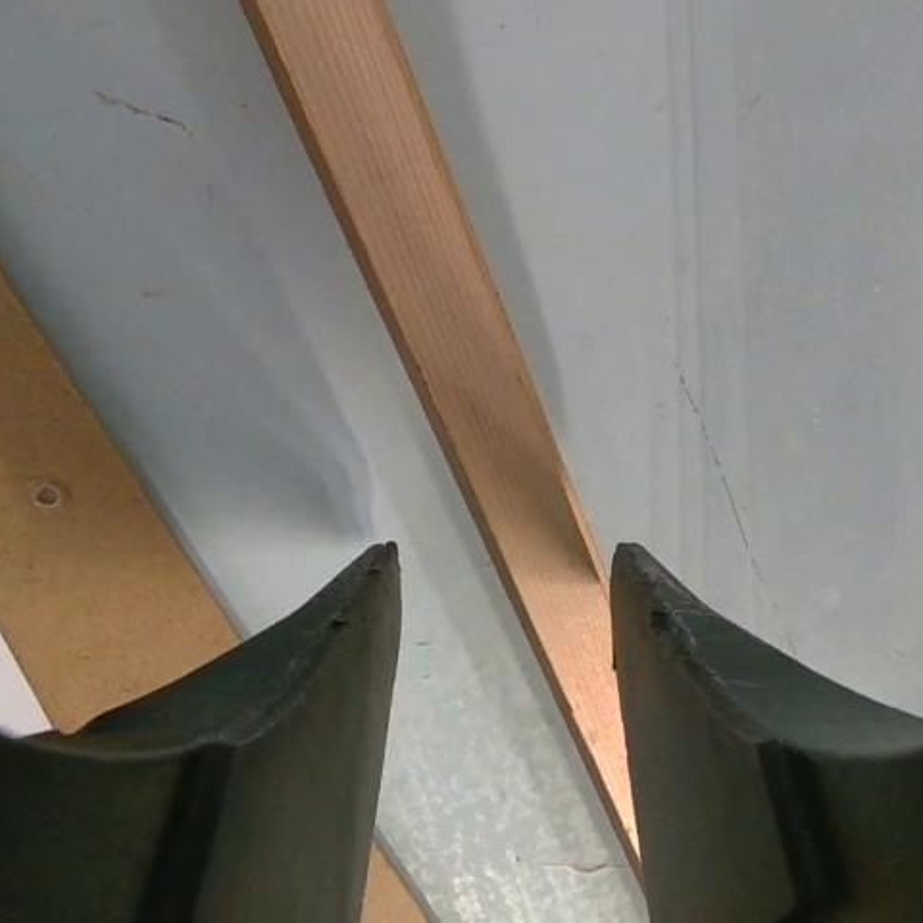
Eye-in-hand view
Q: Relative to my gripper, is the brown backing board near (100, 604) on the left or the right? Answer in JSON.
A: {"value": "left"}
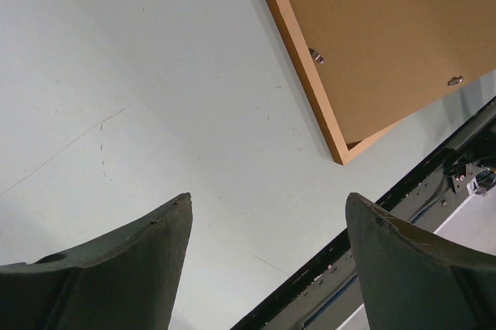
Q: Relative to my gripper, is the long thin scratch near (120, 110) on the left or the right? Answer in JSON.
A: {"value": "left"}
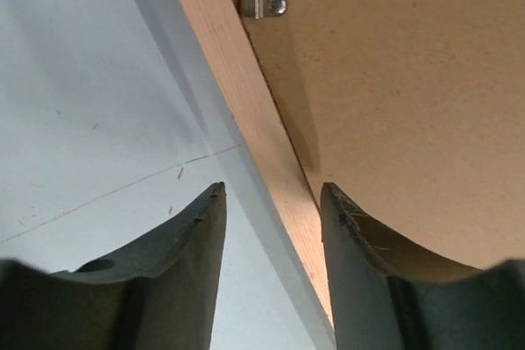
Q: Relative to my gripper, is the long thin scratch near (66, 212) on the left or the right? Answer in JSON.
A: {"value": "left"}
